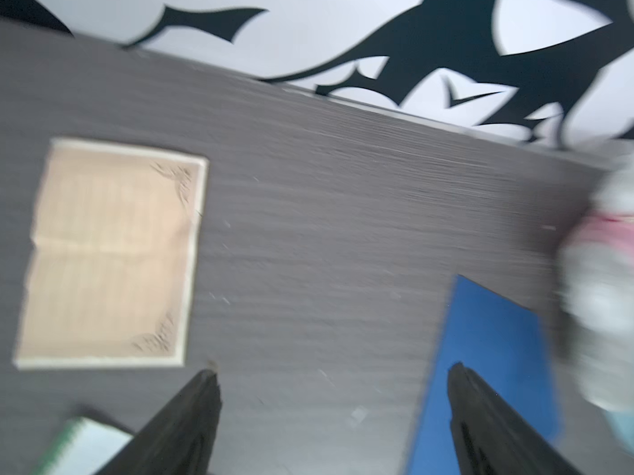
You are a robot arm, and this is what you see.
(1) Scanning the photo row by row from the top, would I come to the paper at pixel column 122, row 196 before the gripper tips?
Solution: yes
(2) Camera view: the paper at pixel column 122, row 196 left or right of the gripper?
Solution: left
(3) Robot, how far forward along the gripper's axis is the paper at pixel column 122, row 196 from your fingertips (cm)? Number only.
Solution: 20.4
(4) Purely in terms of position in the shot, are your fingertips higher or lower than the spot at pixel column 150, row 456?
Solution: higher
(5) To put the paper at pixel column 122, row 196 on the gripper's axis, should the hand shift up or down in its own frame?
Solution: down
